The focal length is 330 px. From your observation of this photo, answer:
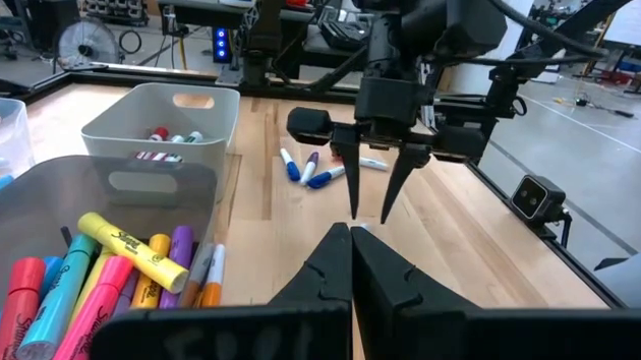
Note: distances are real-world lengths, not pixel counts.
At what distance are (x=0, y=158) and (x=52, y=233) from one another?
0.541 ft

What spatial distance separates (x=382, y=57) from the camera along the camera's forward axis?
0.307 m

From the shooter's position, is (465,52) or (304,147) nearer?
(465,52)

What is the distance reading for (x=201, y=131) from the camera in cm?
54.4

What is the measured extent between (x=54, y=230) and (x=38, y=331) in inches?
4.63

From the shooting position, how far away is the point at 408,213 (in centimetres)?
44.0

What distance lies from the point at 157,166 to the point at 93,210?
0.254ft

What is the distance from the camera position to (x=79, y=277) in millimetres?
251

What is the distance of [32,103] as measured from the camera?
61.2cm

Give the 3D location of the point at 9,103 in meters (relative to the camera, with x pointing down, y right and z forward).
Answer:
(-0.088, -0.358, 0.380)

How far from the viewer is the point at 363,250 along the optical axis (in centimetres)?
8.6

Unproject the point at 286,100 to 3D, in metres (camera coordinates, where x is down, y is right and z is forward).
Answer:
(-0.193, -0.082, 0.801)

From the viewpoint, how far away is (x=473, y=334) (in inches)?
1.45

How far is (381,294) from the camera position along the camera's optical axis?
0.070m

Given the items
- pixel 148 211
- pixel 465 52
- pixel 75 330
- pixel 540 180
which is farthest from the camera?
pixel 540 180

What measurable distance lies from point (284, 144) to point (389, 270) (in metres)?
0.518

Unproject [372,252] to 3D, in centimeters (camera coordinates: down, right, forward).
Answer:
(1.9, 1.3, 8.4)

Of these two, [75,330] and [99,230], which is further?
[99,230]

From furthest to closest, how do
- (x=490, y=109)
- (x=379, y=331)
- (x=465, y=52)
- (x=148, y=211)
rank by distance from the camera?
1. (x=490, y=109)
2. (x=148, y=211)
3. (x=465, y=52)
4. (x=379, y=331)

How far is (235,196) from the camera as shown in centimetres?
42.4

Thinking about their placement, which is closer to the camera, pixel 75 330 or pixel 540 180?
pixel 75 330

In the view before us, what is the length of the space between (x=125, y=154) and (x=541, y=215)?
517 millimetres

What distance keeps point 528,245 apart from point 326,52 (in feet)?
3.153
